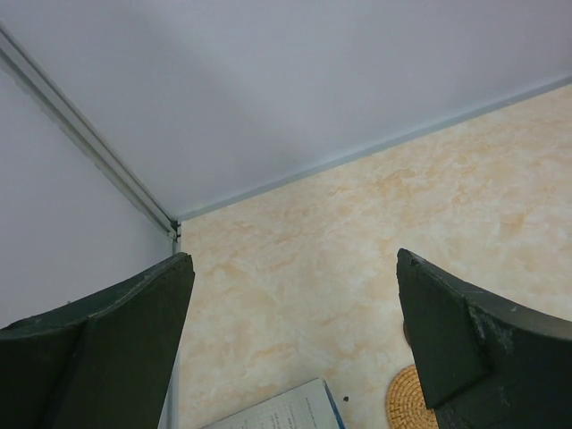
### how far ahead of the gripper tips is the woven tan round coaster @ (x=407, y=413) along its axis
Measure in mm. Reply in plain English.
To be level with the woven tan round coaster @ (x=407, y=413), the gripper must still advance 5 mm.

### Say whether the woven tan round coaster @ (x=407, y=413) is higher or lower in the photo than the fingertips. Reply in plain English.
The woven tan round coaster @ (x=407, y=413) is lower in the photo.

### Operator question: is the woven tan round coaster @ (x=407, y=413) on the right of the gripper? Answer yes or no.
yes

